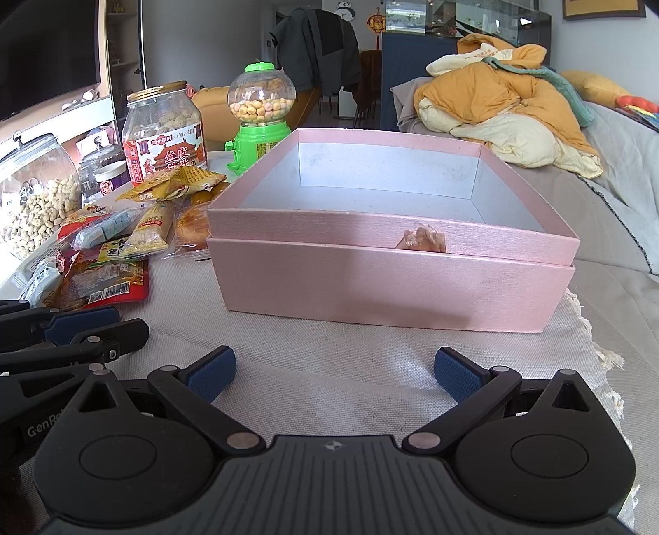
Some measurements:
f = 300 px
How far is the packets @ <107, 264> from where the picture was taken (inches)? A rough figure will do. Reply in plain English.
Answer: It's about 8 in away.
For the surface at <558, 186> and the surface at <466, 322>, whose distance to the camera is larger? Reply in plain English.
Answer: The surface at <558, 186> is deeper.
Tell me: the surface at <596, 290> or the surface at <192, 69>, which is nearer the camera? Reply in plain English.
Answer: Pretty sure it's the surface at <596, 290>.
From this vantage point, how far off is the surface at <183, 61> (inches)? A rough figure will do. Reply in plain English.
Answer: That's 98 in.
Could you estimate how far the surface at <379, 247> is from the camera (inches)? A rough figure will do. Reply in plain English.
Answer: Around 5 in.
